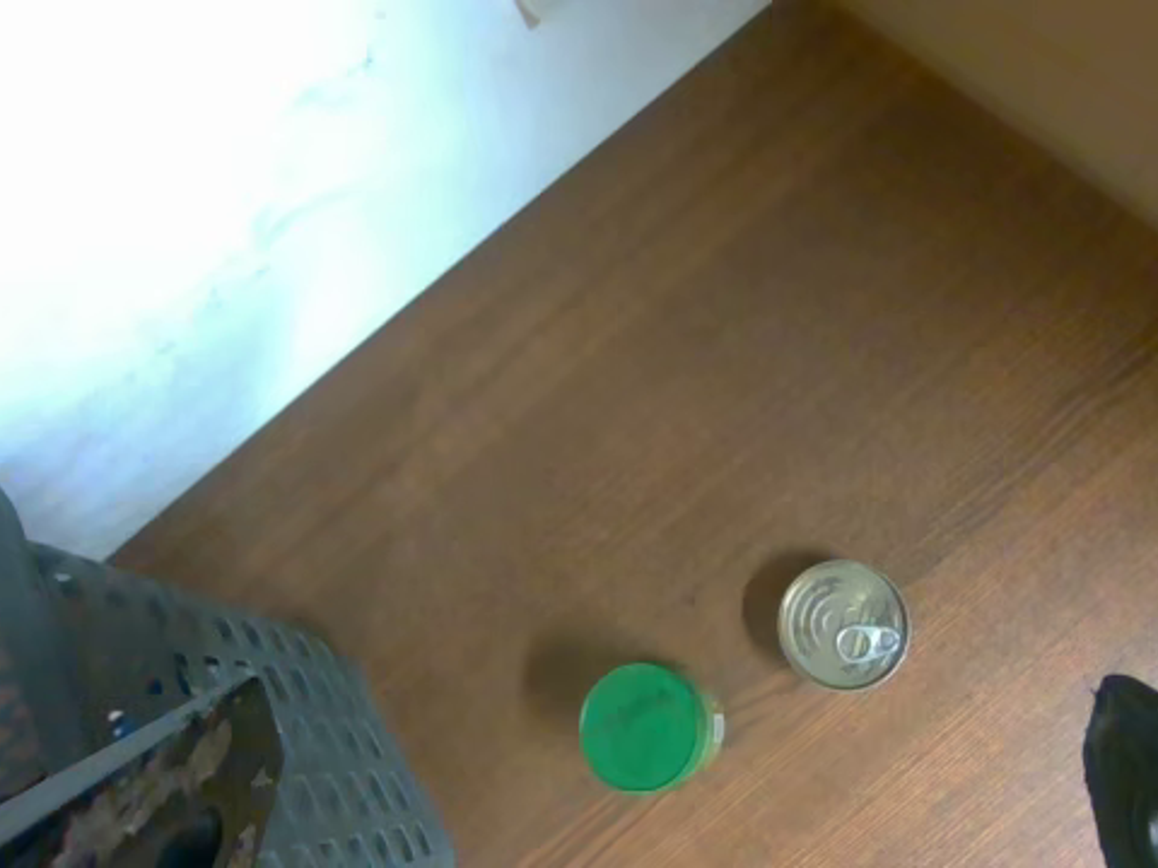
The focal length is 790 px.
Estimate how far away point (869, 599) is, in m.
0.458
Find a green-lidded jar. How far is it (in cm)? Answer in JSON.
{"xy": [650, 724], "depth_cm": 41.3}
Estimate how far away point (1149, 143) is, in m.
0.477
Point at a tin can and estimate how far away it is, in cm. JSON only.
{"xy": [843, 603], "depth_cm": 46.1}
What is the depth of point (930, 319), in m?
0.538
